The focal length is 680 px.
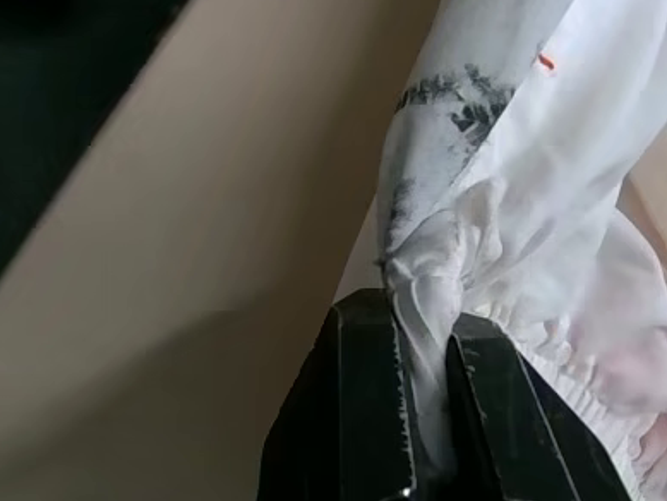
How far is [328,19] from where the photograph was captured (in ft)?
0.42

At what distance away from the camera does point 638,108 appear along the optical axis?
0.368 feet

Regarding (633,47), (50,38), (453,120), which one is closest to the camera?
(453,120)

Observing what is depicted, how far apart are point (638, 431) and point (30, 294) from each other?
106mm

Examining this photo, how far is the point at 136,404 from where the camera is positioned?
113mm

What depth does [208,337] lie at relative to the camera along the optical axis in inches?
4.64

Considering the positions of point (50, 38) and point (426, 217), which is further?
point (50, 38)

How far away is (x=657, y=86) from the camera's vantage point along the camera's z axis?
0.377 feet

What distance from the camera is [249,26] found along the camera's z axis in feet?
0.40

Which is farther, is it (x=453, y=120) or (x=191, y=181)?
(x=191, y=181)

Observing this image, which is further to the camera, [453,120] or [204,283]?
[204,283]

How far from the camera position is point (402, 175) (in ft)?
0.26

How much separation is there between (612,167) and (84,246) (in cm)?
8.6

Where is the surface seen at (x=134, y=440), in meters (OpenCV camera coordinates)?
(-0.033, 0.032, 0.112)

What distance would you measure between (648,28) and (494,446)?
0.08 metres

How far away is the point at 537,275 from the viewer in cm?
10.7

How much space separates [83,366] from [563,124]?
84 mm

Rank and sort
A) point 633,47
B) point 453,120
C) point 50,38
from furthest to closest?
point 50,38 > point 633,47 > point 453,120

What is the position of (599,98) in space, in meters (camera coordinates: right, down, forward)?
(0.041, -0.023, 0.105)

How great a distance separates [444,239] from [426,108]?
0.01m

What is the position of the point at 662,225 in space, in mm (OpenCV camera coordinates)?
(61, -5, 124)

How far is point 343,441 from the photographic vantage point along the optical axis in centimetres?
6.2
